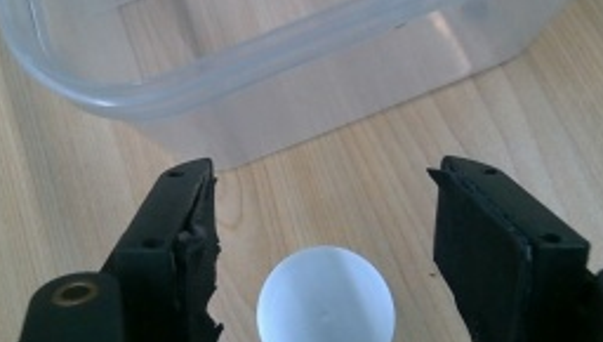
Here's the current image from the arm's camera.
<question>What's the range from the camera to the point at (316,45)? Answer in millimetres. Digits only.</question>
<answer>124</answer>
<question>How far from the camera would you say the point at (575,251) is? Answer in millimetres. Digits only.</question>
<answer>69</answer>
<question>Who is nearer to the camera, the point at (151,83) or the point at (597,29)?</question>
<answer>point at (151,83)</answer>
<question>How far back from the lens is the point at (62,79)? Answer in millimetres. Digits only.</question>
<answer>120</answer>
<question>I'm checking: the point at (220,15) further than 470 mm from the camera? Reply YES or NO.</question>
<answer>NO</answer>
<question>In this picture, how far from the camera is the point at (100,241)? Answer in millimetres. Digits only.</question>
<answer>210</answer>
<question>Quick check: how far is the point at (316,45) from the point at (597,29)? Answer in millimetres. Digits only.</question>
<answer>161</answer>
